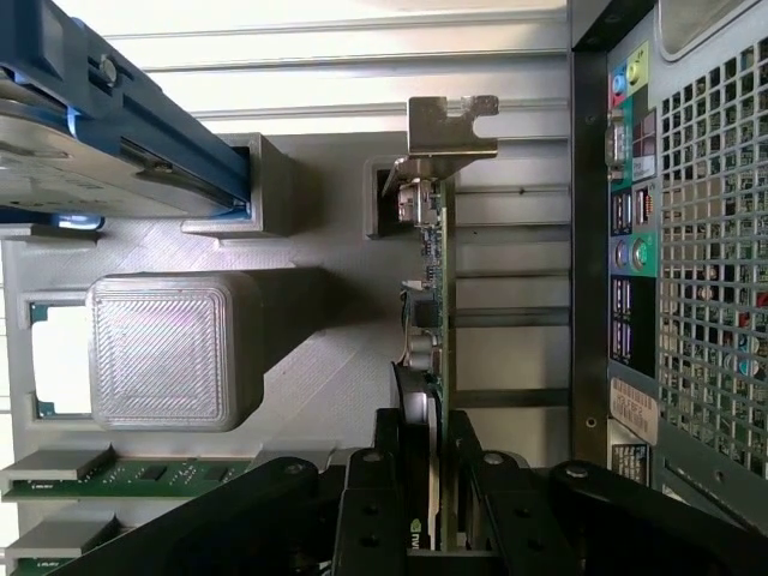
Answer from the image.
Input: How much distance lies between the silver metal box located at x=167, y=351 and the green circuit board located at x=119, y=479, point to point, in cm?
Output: about 17.3 cm
